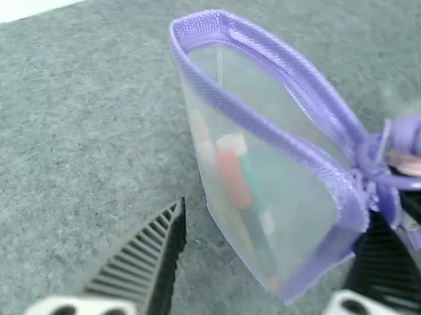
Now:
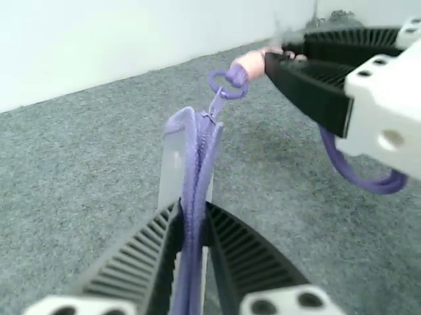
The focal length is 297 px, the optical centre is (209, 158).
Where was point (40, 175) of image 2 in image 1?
[31, 109]
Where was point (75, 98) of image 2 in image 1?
[64, 14]
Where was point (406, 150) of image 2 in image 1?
out of view
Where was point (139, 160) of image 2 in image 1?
[139, 96]
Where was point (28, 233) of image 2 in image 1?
[24, 173]
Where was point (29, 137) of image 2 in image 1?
[14, 62]
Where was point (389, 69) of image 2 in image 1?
out of view
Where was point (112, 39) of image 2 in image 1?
out of view
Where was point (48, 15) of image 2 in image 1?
out of view
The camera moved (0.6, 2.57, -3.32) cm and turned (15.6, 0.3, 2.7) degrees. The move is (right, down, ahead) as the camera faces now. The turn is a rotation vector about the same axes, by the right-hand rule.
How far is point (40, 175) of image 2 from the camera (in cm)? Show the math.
In image 1: (31, 109)
Lens distortion: small
With the camera's turn undone = (31, 109) rotated by (-15.6, -0.3, -2.7) degrees = (29, 199)
Shift in y = 199 - 175 = 24 px
Pixels from centre = 199 - 158 = 41 px
Depth = (focal length × move down - pixels from centre × move ahead) / shift = (297 × 2.57 - 41 × (-3.32)) / 24 = (763.29 - (-136.12)) / 24 = 899.41 / 24 = 37.5 cm
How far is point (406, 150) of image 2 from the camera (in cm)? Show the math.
In image 1: out of view, so can't triangulate
Depth by eye ≈ 11.8 cm
